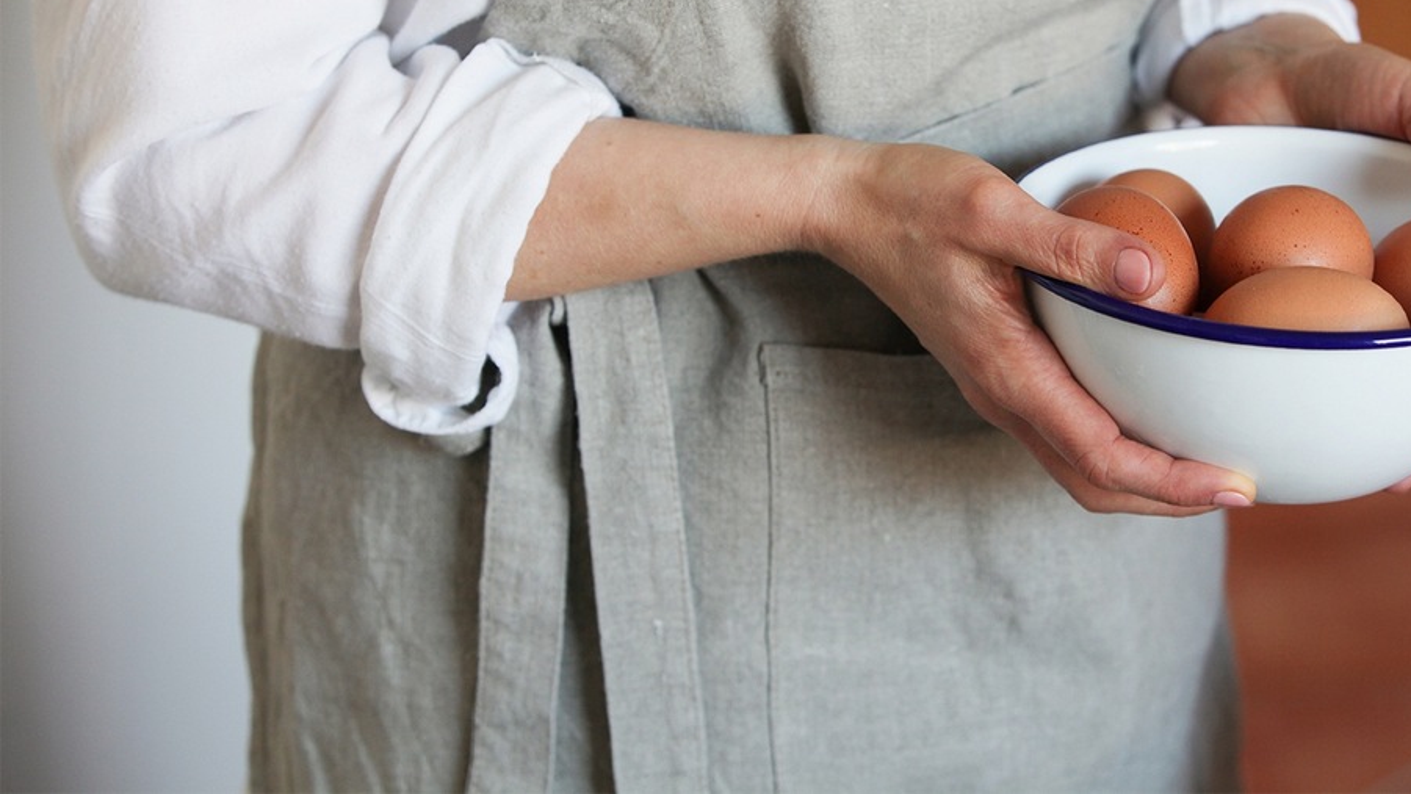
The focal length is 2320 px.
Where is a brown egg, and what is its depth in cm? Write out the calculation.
Pixel: (1309, 303)
Edge pixels: (1214, 301), (1402, 307)
Apparent size = sqrt((1402 - 1214)^2 + (307 - 301)^2) = 188 px
Real size: about 5.9 cm
Depth = focal length * real size / apparent size = 2320 * 5.9 / 188 = 72.8 cm
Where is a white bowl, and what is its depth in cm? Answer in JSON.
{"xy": [1299, 376], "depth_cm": 67.1}
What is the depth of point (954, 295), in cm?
74.2
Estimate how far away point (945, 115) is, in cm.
83.3
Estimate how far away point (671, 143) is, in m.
0.770
